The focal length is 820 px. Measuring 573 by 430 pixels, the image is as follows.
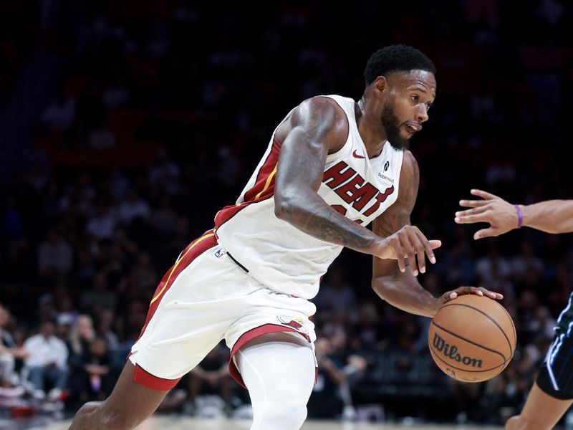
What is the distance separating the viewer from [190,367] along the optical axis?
4254mm

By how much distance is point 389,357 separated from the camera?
11.6 meters

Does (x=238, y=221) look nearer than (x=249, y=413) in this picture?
Yes

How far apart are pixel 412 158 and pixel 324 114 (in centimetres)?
86

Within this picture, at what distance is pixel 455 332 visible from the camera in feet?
13.5

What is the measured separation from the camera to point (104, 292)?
12.5 meters

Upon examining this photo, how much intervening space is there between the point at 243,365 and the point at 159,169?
10900 mm

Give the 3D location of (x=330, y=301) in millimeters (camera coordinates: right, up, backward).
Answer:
(692, -1355, -12945)

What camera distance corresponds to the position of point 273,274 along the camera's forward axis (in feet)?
13.4

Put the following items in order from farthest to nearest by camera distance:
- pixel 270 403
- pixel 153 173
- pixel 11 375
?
1. pixel 153 173
2. pixel 11 375
3. pixel 270 403

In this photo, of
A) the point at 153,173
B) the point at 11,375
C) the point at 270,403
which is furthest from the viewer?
the point at 153,173

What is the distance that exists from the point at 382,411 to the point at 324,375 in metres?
0.96

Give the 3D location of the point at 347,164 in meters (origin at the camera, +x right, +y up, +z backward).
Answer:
(0.31, 0.26, -4.18)

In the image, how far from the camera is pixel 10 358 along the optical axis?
10797mm

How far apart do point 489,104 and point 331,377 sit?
7.33 meters

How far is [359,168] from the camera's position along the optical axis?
167 inches

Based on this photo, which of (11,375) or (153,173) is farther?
(153,173)

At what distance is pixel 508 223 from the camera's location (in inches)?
172

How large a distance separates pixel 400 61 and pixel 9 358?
8.20 meters

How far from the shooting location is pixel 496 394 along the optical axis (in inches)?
439

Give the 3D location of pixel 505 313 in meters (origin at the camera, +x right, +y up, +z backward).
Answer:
(1.13, -0.51, -4.25)

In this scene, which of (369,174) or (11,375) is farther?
(11,375)

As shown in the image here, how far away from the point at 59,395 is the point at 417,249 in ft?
28.5
